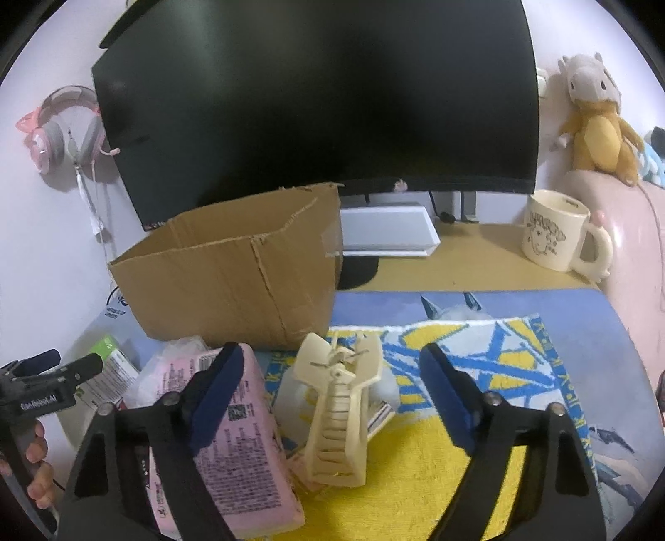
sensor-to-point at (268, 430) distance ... 10.2 centimetres
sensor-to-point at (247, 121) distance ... 24.0 centimetres
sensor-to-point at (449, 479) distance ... 10.2 centimetres
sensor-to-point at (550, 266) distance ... 23.6 centimetres
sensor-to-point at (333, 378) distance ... 12.0 centimetres
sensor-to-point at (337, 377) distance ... 11.9 centimetres
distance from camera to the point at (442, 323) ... 20.8 centimetres
